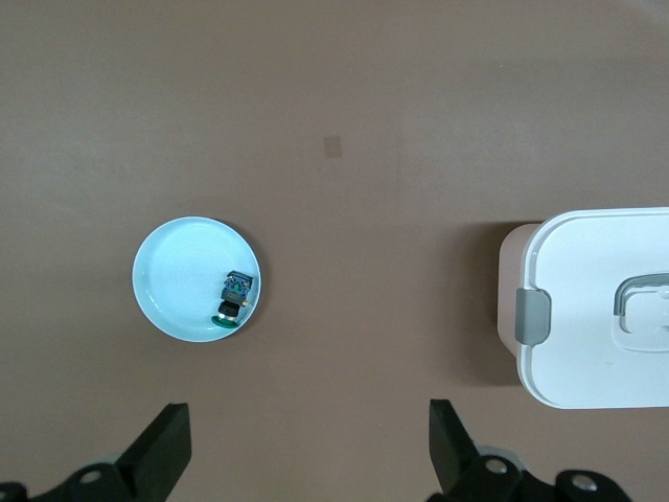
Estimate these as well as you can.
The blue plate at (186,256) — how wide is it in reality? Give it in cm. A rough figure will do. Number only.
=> 19
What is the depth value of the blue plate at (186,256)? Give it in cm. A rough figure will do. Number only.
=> 59
